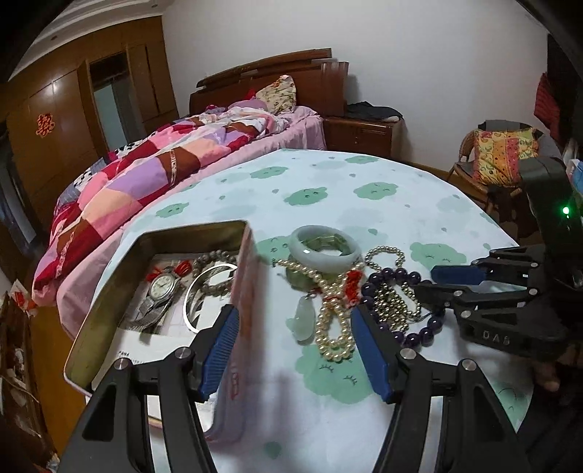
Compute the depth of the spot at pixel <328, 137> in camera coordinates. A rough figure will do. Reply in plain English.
The spot at pixel <328, 137> is at a depth of 60 inches.
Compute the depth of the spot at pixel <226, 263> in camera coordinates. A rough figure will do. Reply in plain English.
The spot at pixel <226, 263> is at a depth of 9 inches.
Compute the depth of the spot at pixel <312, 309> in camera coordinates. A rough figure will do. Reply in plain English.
The spot at pixel <312, 309> is at a depth of 7 inches.
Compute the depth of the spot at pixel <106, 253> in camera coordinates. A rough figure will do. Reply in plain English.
The spot at pixel <106, 253> is at a depth of 23 inches.
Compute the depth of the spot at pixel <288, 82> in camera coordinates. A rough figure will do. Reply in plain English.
The spot at pixel <288, 82> is at a depth of 56 inches.
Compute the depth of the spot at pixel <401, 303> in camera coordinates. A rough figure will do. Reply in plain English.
The spot at pixel <401, 303> is at a depth of 7 inches.
